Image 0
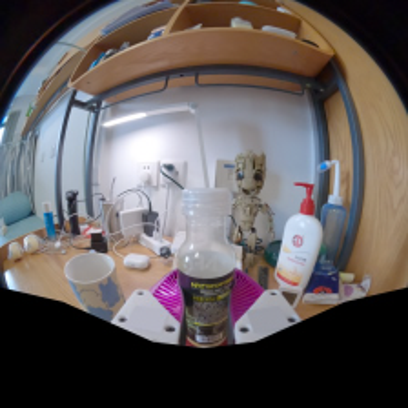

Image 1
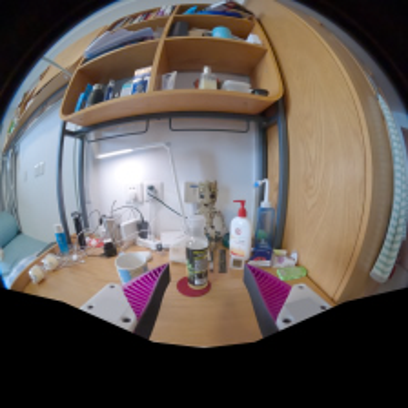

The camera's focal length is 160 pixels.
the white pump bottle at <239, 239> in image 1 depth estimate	47.5 centimetres
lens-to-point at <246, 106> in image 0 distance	41.5 centimetres
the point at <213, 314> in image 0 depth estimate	10.5 centimetres
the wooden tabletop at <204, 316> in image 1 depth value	26.6 centimetres
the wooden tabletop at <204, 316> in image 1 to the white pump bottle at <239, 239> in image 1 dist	26.3 centimetres
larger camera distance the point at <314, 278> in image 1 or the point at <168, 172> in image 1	The point at <168, 172> in image 1
